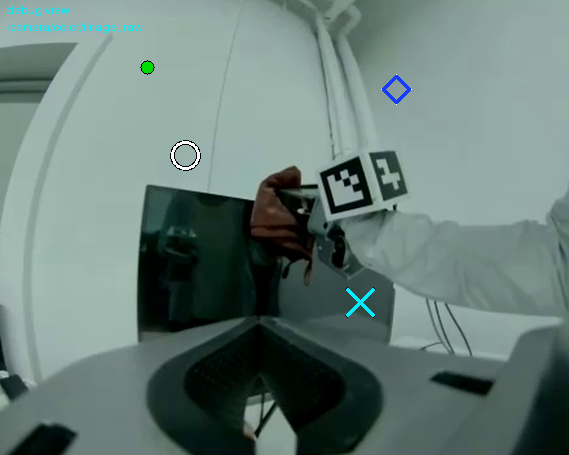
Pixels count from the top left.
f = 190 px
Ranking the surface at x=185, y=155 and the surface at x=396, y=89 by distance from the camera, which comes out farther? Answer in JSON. {"estimate": "surface at x=396, y=89"}
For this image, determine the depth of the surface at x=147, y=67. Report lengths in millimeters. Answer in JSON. {"estimate_mm": 445}
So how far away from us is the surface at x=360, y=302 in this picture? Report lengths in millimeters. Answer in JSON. {"estimate_mm": 449}
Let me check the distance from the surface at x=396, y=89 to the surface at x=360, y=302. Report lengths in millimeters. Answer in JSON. {"estimate_mm": 1251}
